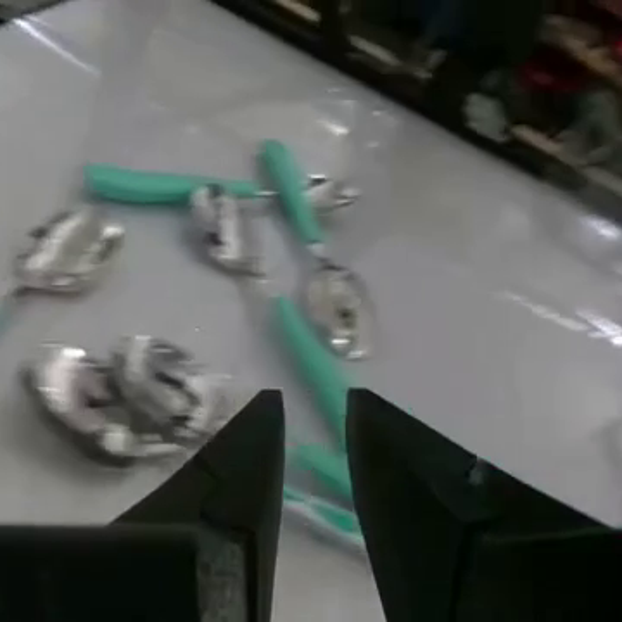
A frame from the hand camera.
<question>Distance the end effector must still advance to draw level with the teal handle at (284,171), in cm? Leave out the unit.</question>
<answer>29.7</answer>
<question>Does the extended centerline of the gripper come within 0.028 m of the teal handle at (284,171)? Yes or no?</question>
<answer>Yes.</answer>
